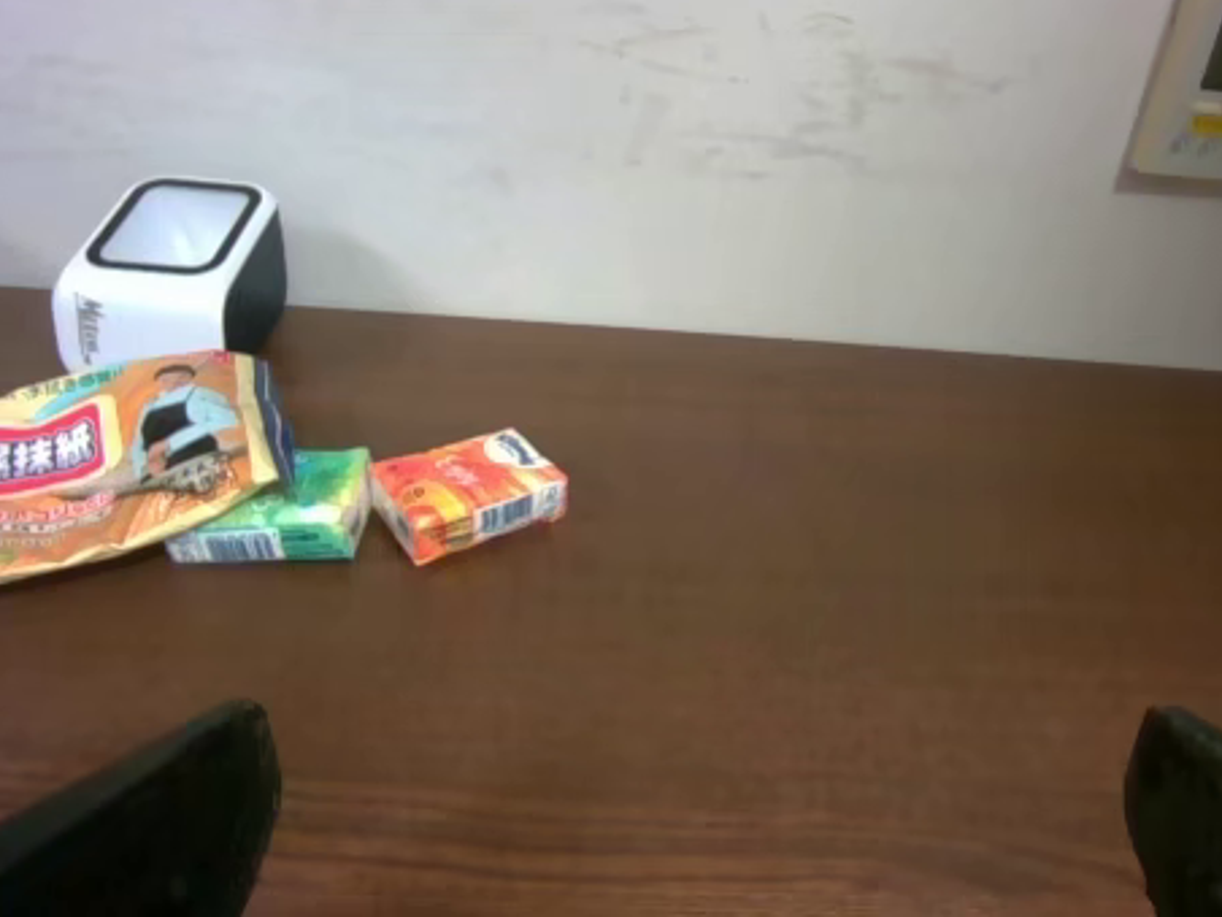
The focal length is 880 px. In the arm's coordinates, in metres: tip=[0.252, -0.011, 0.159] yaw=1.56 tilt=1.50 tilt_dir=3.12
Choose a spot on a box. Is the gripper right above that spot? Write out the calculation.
Box: pixel (463, 493)
Going straight down, the gripper lands: below the picture
Offset right in the picture: about -0.092 m
Offset up in the picture: about 0.257 m
Picture right, in the arm's axes = (cos(yaw), sin(yaw)) = (cos(1.56), sin(1.56)) = (0.011, 1.000)
Picture up, in the arm's axes = (-sin(yaw), cos(yaw)) = (-1.000, 0.011)
Move = offset right * picture right + offset up * picture up = -0.092 * (0.011, 1.000) + 0.257 * (-1.000, 0.011) = (-0.258, -0.089) m
New position = tip + move = (0.252, -0.011) + (-0.258, -0.089) = (-0.006, -0.100) m
Distance to move = sqrt((-0.258)^2 + (-0.089)^2) = 0.273 m
Lined up (within 0.02 m)? 0.273 >= 0.02, so no
